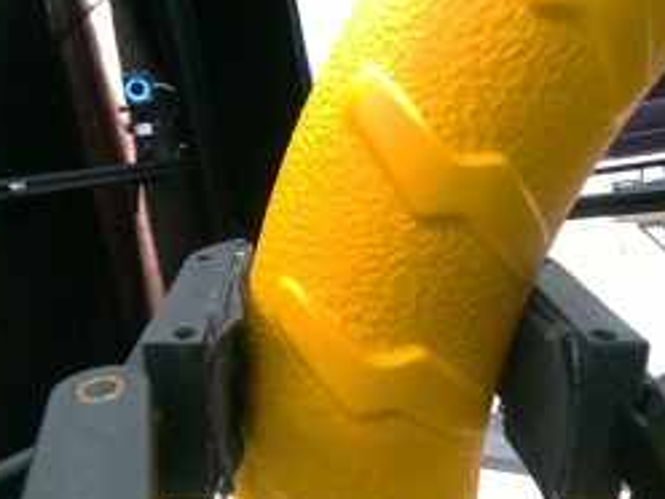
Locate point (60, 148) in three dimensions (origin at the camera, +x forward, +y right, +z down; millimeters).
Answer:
(1321, -625, -231)

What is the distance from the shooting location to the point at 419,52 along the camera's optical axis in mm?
63

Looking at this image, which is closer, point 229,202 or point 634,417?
point 634,417

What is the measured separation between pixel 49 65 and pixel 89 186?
0.289 metres

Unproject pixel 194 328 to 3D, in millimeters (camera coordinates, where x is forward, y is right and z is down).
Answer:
(74, -18, 10)

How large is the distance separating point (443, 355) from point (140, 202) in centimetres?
153.3

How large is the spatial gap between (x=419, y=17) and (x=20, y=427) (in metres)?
1.404

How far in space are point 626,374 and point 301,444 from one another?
0.041m

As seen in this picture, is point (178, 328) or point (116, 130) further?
point (116, 130)

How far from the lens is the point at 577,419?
2.84 inches

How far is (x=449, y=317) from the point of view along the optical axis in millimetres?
70

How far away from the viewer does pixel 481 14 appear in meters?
0.061

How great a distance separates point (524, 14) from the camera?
6.1 centimetres

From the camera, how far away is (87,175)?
127.4 cm

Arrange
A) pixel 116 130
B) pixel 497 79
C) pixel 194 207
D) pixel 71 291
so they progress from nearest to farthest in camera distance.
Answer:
pixel 497 79 < pixel 71 291 < pixel 116 130 < pixel 194 207

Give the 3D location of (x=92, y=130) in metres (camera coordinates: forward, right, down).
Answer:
(1.389, -0.579, -0.287)

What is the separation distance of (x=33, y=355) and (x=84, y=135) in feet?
1.709

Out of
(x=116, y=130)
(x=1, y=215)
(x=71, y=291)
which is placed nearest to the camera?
(x=1, y=215)

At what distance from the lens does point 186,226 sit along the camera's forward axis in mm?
1575

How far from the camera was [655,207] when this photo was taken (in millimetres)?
964

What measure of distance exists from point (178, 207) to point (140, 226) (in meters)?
0.114

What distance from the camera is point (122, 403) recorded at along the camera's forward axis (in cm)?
6.6

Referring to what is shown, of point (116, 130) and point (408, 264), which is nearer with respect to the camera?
point (408, 264)
